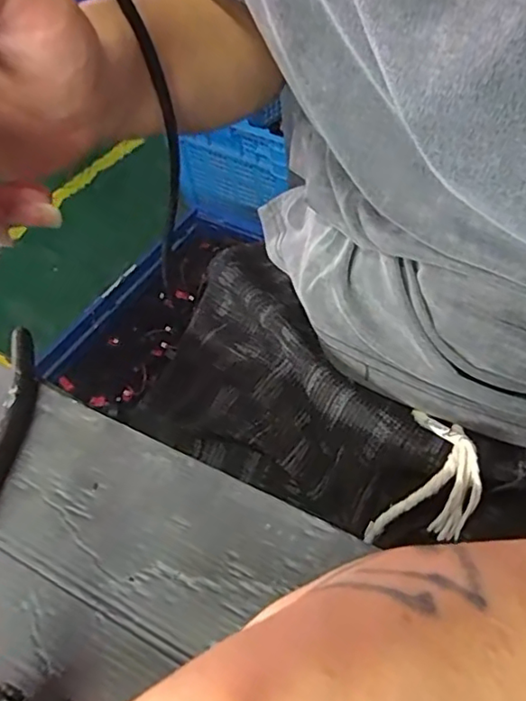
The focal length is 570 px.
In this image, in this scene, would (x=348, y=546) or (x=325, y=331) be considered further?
(x=325, y=331)

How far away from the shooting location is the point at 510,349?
0.991ft

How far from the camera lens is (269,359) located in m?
0.39

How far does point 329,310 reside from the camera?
371 mm

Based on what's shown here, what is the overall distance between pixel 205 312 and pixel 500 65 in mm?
272

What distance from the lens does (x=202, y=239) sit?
3.726 feet

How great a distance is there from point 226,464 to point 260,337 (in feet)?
0.32

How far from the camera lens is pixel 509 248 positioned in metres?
0.28

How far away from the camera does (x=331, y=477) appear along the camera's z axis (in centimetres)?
33.7

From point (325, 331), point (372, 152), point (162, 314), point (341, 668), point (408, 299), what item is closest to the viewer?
point (341, 668)

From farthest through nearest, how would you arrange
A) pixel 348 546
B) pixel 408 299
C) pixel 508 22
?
pixel 408 299
pixel 348 546
pixel 508 22

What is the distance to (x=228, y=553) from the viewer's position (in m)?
0.22

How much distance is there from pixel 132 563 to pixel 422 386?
204 mm

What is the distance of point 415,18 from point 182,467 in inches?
7.67

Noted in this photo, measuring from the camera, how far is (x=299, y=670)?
77 mm

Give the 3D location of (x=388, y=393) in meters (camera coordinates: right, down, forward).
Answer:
(0.079, 0.028, 0.351)

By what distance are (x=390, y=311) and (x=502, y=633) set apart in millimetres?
263

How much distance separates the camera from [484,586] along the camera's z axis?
91 mm

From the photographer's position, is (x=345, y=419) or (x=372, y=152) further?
(x=345, y=419)

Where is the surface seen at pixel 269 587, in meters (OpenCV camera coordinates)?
(0.003, 0.088, 0.209)

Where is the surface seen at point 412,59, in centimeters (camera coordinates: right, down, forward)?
(5.7, -10.8, 21.6)

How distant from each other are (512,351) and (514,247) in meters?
0.06

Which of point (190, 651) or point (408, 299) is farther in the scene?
point (408, 299)
